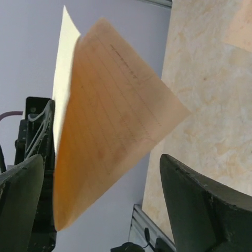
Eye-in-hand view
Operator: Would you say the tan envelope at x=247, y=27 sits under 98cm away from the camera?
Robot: yep
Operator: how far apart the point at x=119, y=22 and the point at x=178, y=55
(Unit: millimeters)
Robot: around 256mm
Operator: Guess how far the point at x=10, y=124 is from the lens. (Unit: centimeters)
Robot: around 68.2cm
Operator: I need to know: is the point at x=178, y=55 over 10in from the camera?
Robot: yep
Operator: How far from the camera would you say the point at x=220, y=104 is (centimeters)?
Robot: around 46.7cm
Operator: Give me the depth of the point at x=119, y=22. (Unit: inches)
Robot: around 30.7in
